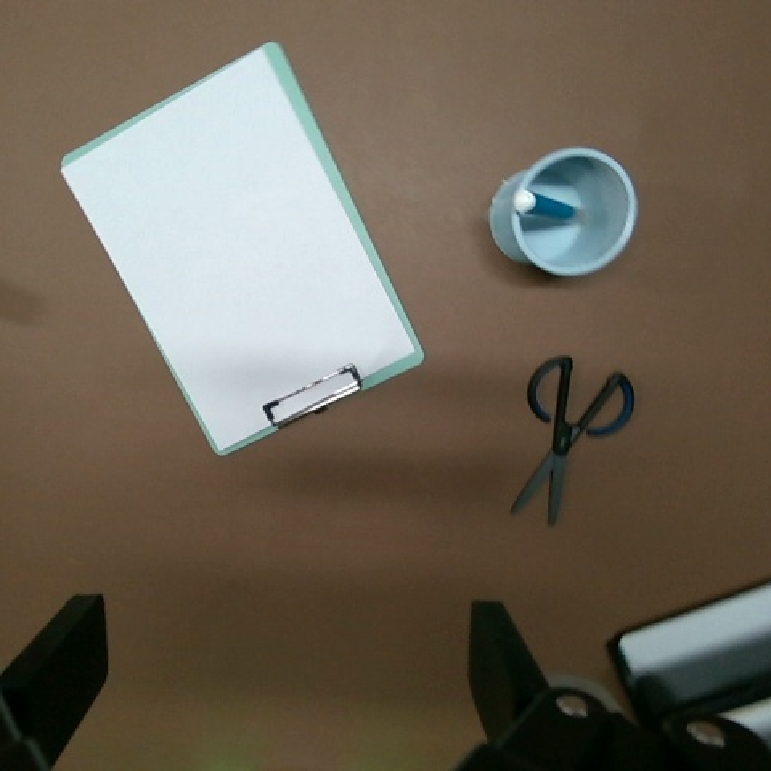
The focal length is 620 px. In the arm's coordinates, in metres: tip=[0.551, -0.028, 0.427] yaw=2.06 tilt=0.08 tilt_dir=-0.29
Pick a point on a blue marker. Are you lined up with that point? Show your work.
Blue marker: at (546, 204)
Where the gripper would land: (344, 373)
Gap right in the image ≈ 0.159 m
Gap up in the image ≈ 0.142 m
Image right, in the arm's axes = (cos(yaw), sin(yaw)) = (cos(2.06), sin(2.06)) = (-0.470, 0.883)
Image up, in the arm's axes = (-sin(yaw), cos(yaw)) = (-0.883, -0.470)
Move = gap right * image right + gap up * image up = 0.159 * (-0.470, 0.883) + 0.142 * (-0.883, -0.470) = (-0.200, 0.074) m
Target = tip + move = (0.551, -0.028) + (-0.200, 0.074) = (0.351, 0.046) m
Distance to move = sqrt((-0.200)^2 + 0.074^2) = 0.213 m
Lined up (within 0.02 m)? 0.213 >= 0.02, so no
